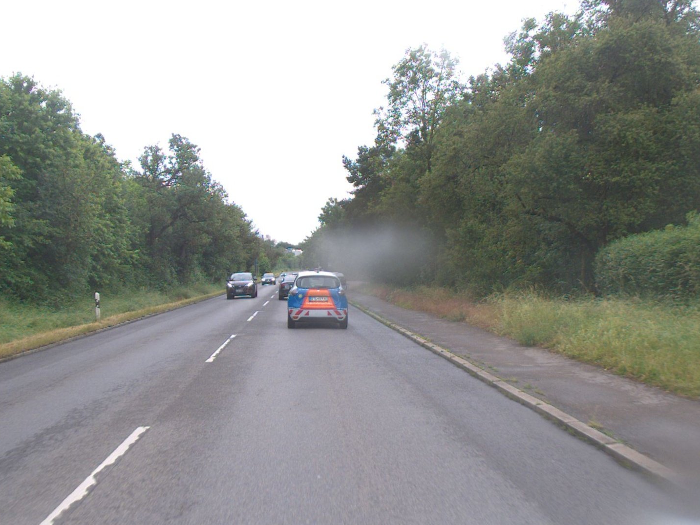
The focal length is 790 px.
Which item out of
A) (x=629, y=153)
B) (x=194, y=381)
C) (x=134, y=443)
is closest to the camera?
(x=134, y=443)

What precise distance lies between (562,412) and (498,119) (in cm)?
1636

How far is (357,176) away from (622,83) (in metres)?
39.3

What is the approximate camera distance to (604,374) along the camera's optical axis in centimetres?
1127

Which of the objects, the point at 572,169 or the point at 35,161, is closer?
the point at 572,169

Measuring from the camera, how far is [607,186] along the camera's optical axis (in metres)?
24.3

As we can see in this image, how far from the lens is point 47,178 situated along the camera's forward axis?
3002cm

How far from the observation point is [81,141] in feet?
135

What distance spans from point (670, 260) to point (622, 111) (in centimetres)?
666

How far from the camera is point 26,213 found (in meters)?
28.1

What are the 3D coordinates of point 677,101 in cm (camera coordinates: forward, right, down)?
(2149, 875, -410)

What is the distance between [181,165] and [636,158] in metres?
37.6

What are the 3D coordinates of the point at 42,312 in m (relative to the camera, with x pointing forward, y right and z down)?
(28.17, -11.14, 1.74)

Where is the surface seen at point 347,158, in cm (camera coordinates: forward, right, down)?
(6253, -25, -783)

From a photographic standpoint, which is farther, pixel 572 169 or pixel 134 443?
pixel 572 169

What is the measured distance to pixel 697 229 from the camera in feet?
55.1

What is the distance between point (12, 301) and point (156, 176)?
25.5 meters

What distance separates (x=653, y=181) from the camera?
21.6 meters

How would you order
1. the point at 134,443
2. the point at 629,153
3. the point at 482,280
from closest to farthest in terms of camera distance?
the point at 134,443 → the point at 629,153 → the point at 482,280

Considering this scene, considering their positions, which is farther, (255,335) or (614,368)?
(255,335)

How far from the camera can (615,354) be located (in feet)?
40.3

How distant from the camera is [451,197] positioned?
24.0m

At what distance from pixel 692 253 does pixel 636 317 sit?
137 inches
